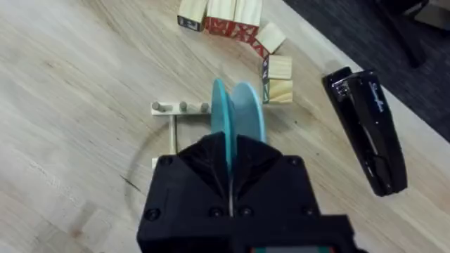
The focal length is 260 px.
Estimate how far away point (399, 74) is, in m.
1.34
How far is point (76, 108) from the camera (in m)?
0.31
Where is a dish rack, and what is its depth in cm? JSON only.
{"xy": [182, 109], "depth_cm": 30.0}
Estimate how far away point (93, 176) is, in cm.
31.3
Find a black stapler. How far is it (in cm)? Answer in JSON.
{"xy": [369, 130], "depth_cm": 32.4}
